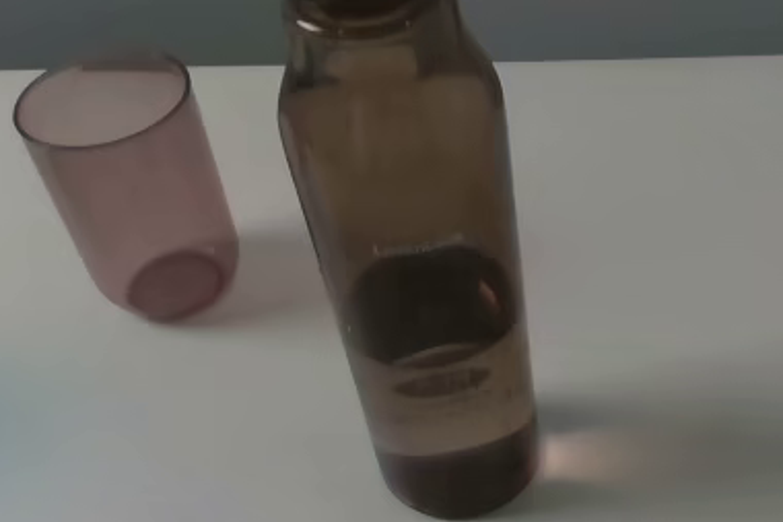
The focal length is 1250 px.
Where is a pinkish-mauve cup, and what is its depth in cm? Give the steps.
Pixel: (128, 184)
Edge pixels: (91, 62), (168, 323)
Span in pixels = √((168 - 91)² + (323 - 62)²) = 272 px
Physical span ≈ 11.7 cm
Depth = focal length × physical span / span in pixels = 1250 × 11.7 / 272 = 53.8 cm
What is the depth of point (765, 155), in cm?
63.6
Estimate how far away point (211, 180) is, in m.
0.560
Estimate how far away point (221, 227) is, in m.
0.575
